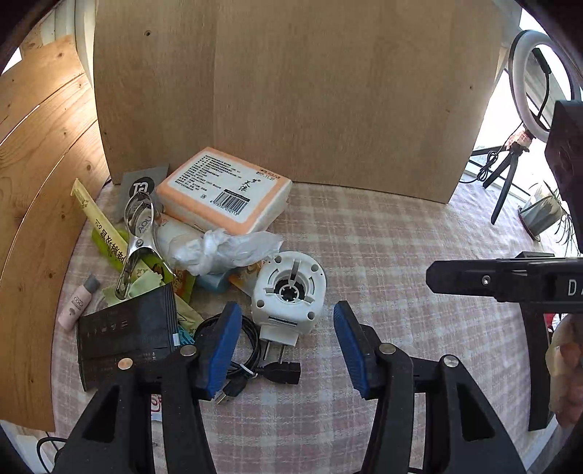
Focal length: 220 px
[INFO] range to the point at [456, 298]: 23.3 centimeters.
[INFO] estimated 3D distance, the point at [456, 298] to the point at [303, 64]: 34.7 centimeters.
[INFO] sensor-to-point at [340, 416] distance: 15.4 centimeters.
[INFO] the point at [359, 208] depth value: 29.2 centimeters.
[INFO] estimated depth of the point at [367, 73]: 20.3 centimeters.
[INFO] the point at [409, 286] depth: 23.6 centimeters.
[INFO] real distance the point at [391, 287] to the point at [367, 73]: 26.3 centimeters.
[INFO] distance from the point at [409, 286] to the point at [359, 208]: 12.3 centimeters.
